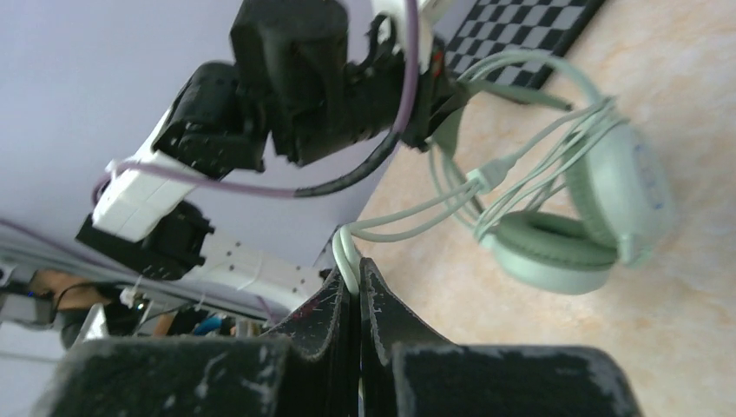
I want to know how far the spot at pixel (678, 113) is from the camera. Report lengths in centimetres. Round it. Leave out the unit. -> 40
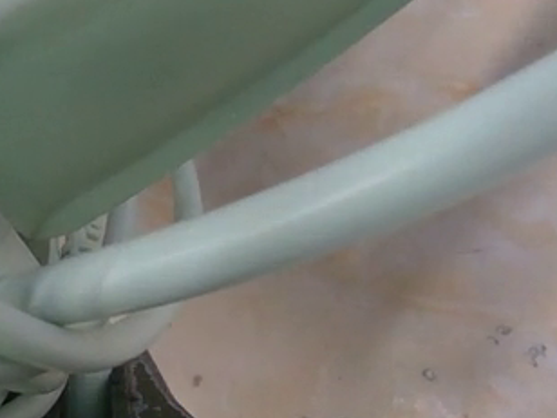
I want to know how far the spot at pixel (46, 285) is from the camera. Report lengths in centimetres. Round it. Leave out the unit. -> 8
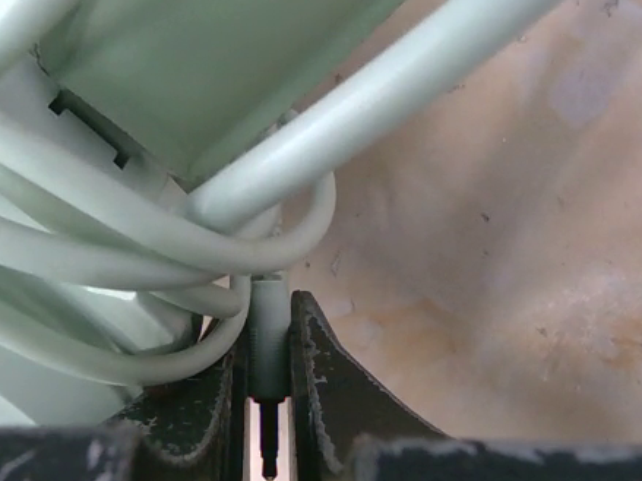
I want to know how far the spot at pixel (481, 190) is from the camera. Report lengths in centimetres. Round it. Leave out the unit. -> 15
